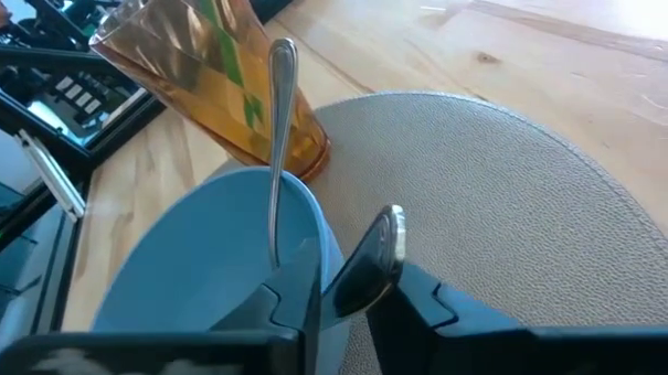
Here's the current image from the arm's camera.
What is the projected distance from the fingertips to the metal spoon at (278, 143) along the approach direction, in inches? 3.2 in.
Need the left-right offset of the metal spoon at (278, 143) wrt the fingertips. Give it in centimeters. Left 2.8 cm.
